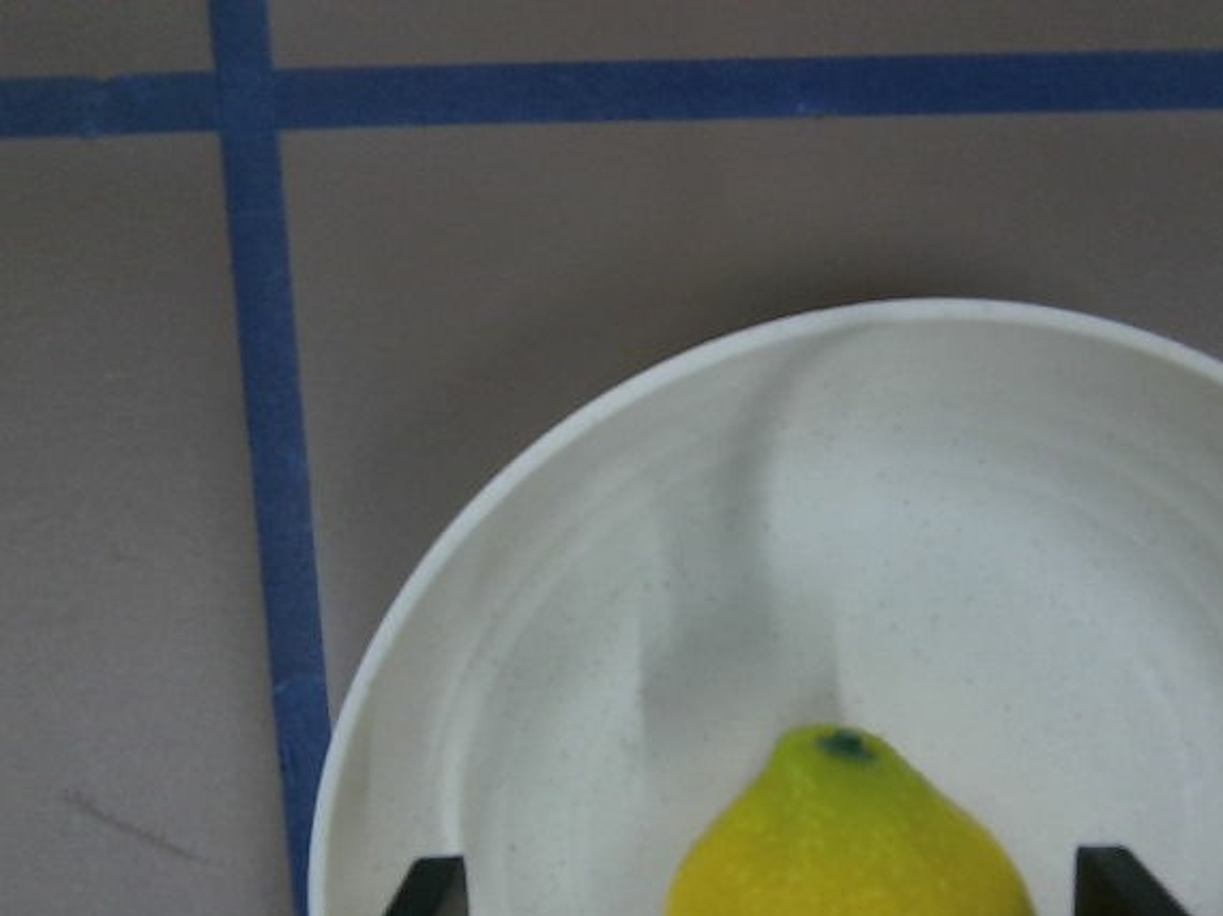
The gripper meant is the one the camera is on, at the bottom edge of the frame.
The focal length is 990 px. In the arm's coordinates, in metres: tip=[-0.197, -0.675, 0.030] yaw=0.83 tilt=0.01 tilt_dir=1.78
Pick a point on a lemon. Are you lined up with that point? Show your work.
Lemon: at (859, 904)
Going straight down, the gripper lands at: (766, 880)
Offset right in the picture ≈ 0.010 m
Offset up in the picture ≈ 0.009 m (measured in the arm's xy plane; from this camera angle, the point appears below the landing spot)
Picture right, in the arm's axes = (cos(yaw), sin(yaw)) = (cos(0.83), sin(0.83)) = (0.675, 0.738)
Picture up, in the arm's axes = (-sin(yaw), cos(yaw)) = (-0.738, 0.675)
Move = offset right × picture right + offset up × picture up = 0.010 × (0.675, 0.738) + 0.009 × (-0.738, 0.675) = (0.000, 0.013) m
Goal = tip + move = (-0.197, -0.675) + (0.000, 0.013) = (-0.197, -0.662) m
Length of the move = √(0.000² + 0.013²) = 0.013 m
Lined up (within 0.02 m)? 0.013 < 0.02, so yes
